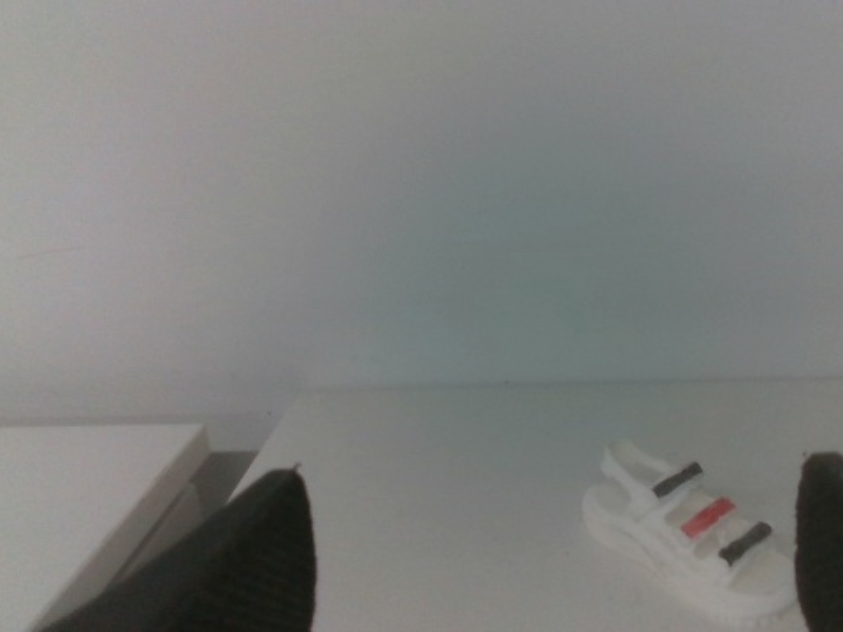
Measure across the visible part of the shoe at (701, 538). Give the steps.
True span ≈ 5.9 cm
Opposite edges: (664, 589), (730, 500)
Apparent span = √((730 - 664)² + (589 - 500)²) = 111 px
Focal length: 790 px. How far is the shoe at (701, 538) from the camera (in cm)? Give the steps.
Distance from the camera = focal length · true span / apparent span = 790 · 5.9 / 111 = 42.0 cm
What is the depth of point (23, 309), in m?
0.65
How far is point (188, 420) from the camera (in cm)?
69.3
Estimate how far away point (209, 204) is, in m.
0.62
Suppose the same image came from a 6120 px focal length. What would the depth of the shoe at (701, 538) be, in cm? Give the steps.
Distance from the camera = focal length · true span / apparent span = 6120 · 5.9 / 111 = 325.3 cm
